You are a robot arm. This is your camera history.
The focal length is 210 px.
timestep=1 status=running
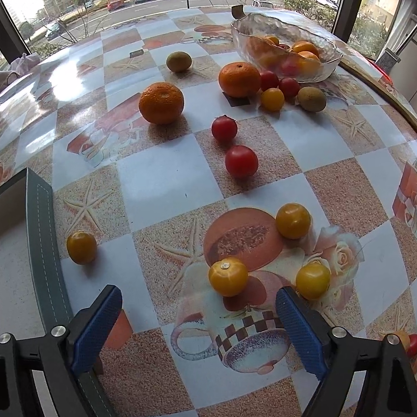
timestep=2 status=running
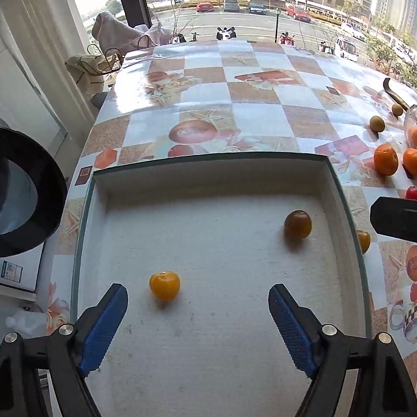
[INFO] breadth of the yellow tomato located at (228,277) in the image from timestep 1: 2.1 centimeters
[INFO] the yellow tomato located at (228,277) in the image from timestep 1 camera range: 10.8 centimeters
